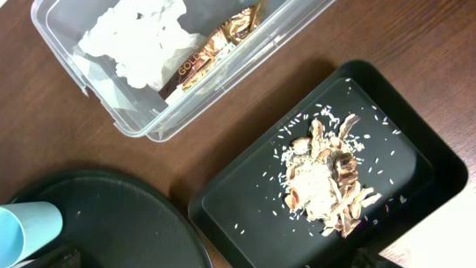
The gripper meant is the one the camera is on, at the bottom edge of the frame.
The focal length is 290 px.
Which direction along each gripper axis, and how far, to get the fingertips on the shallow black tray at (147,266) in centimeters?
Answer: I'd say 9.4 cm to the left, 23.2 cm down and 22.5 cm forward.
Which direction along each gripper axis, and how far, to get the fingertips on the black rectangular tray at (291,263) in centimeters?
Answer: I'd say 9.9 cm to the right, 20.7 cm down and 20.7 cm forward.
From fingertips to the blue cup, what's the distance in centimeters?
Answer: approx 38.7 cm
